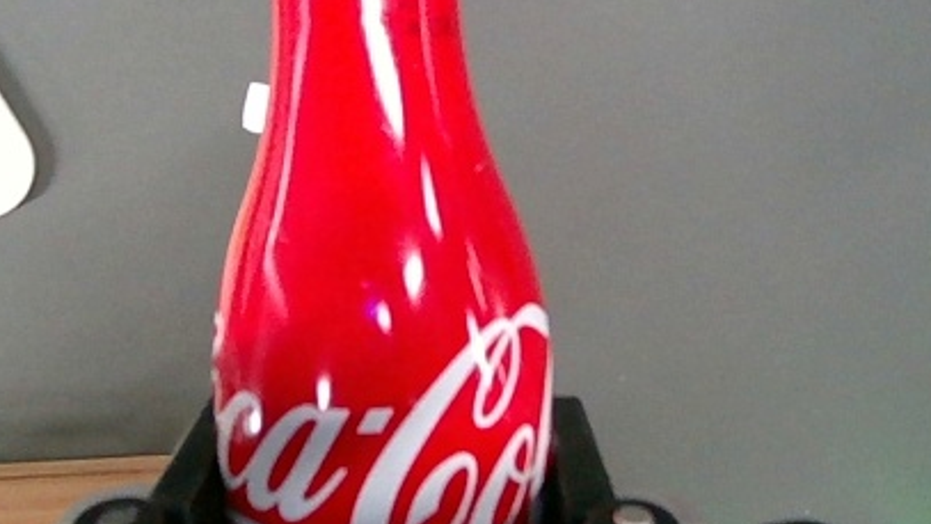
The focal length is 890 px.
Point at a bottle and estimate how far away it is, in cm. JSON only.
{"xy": [380, 351], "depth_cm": 11.1}
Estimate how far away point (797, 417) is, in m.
0.597
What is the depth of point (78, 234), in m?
0.522
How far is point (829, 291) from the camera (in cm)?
57.2
